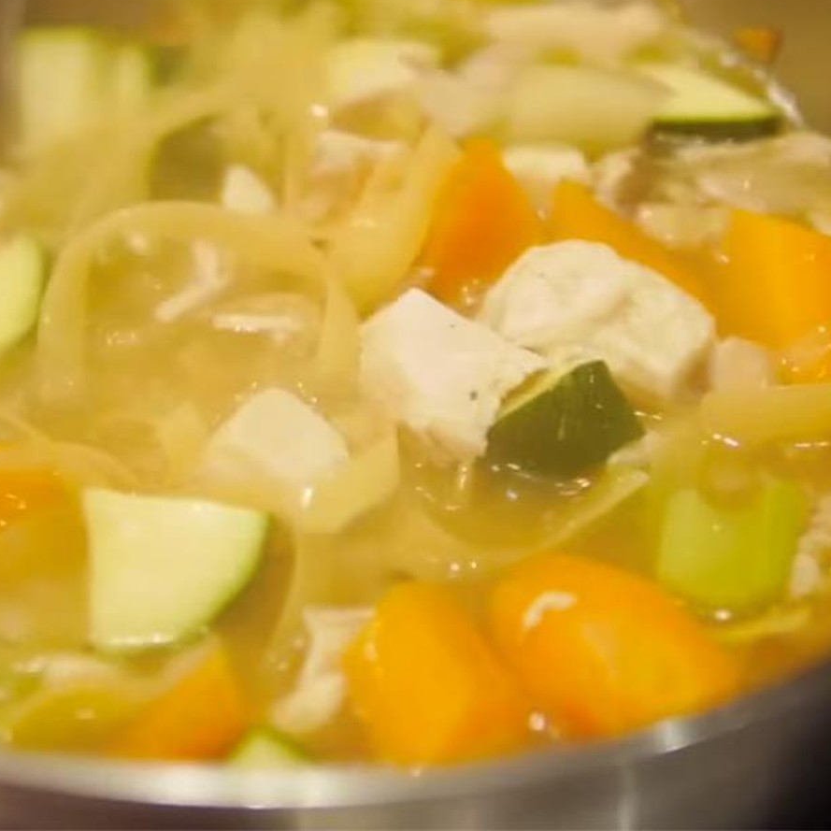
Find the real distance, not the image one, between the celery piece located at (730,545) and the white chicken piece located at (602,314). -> 0.038 m.
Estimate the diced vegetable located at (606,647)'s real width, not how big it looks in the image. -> 0.019 m.
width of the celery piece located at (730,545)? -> 0.016 m.
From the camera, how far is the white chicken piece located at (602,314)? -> 0.322 m.
